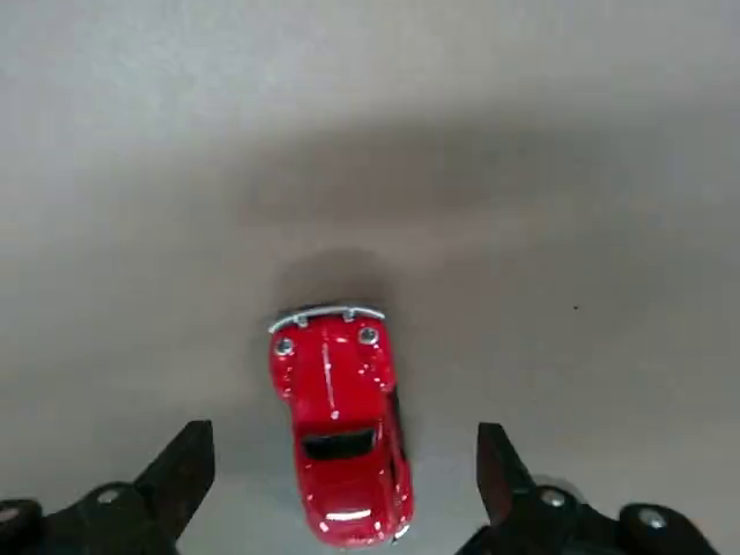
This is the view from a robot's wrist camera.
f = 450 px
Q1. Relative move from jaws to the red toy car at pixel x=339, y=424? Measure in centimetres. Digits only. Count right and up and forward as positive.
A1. (-0.3, 0.1, 0.2)

